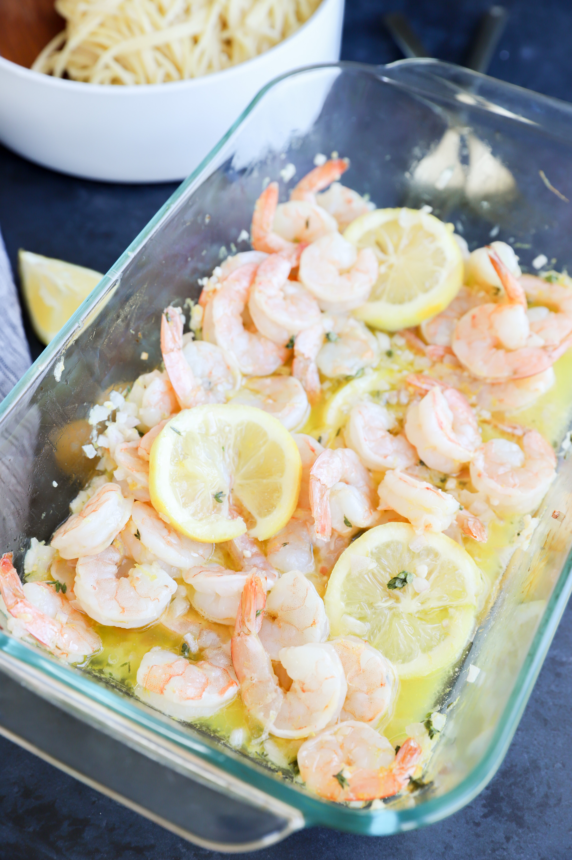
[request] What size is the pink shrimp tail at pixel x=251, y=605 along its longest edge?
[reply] Approximately 2.5 centimetres.
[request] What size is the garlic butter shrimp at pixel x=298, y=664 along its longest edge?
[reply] Approximately 5.8 centimetres.
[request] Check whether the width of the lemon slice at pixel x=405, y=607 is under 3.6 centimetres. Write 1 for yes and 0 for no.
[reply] 0
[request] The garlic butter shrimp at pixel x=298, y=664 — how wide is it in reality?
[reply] Approximately 3.9 centimetres.
